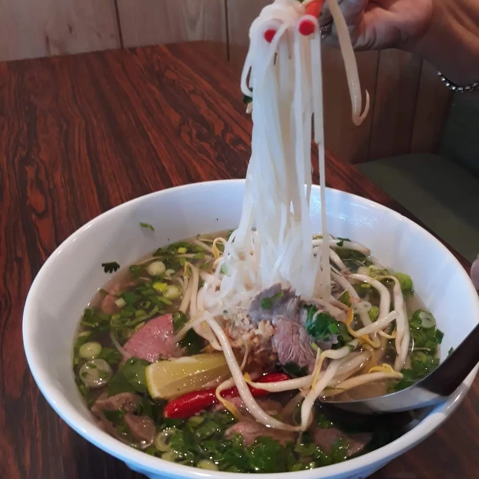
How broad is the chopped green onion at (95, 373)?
~1.3 cm.
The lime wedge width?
~1.7 cm.
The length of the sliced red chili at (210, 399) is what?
~6.0 cm.
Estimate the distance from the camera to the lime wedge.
~34.1 cm.
